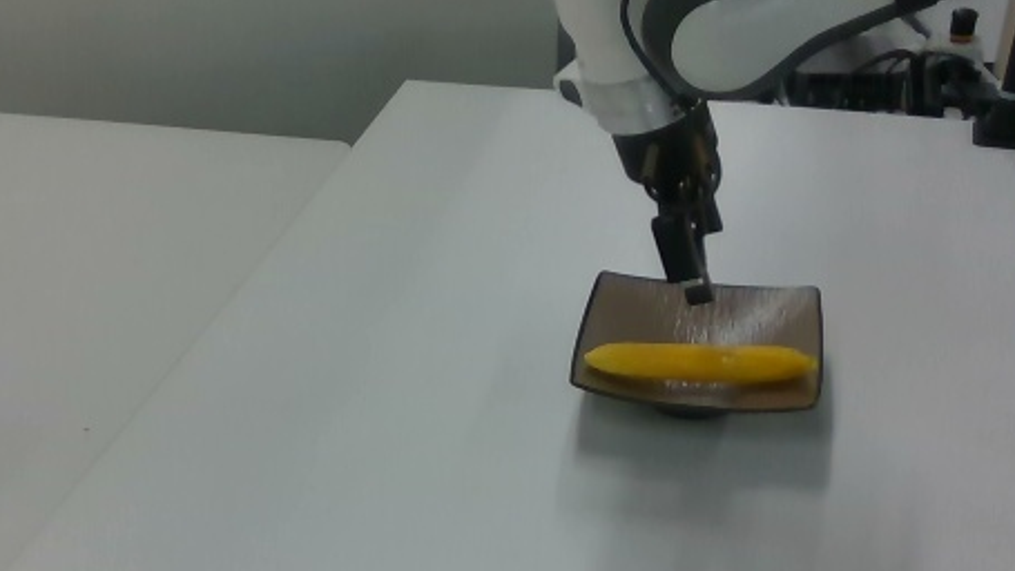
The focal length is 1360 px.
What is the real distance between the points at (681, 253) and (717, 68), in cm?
21.6
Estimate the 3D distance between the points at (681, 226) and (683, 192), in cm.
3.4
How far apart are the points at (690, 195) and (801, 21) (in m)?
0.24
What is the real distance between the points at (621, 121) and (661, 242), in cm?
10.2
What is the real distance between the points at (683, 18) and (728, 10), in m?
0.03
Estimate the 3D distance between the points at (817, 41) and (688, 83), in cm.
8.3
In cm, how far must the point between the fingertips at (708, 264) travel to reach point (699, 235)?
7.7
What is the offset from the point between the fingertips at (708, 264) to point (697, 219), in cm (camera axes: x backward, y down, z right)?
7.1, -2.6, -2.9
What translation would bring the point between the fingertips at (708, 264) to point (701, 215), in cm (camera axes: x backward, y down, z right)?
7.3, -2.9, -2.6
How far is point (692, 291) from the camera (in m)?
1.12
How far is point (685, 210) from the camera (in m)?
1.08
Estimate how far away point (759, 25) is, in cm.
86.1
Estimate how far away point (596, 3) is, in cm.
96.7
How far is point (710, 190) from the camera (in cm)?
115.6
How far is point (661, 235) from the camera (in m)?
1.07
